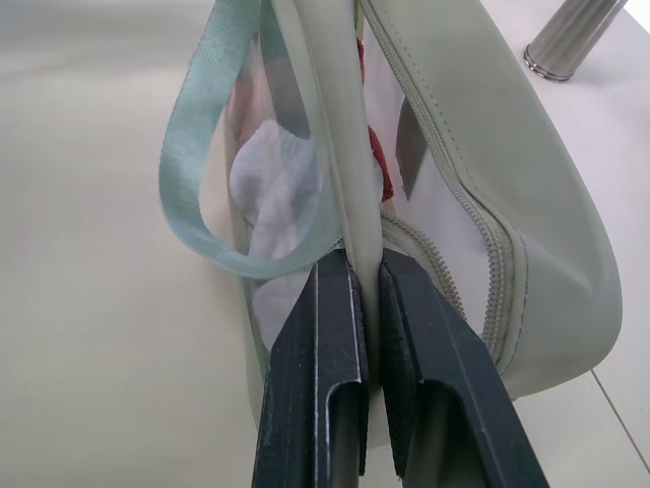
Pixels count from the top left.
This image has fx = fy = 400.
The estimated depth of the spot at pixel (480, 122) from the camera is 4.6 inches.
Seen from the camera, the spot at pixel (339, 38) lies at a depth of 3.2 inches.
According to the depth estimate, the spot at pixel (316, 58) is 3.2 inches from the camera.
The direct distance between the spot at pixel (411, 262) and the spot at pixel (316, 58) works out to 1.8 inches.
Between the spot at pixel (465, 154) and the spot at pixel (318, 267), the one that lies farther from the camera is the spot at pixel (465, 154).
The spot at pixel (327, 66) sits 3.2 inches from the camera.
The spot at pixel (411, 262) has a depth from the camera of 3.1 inches.
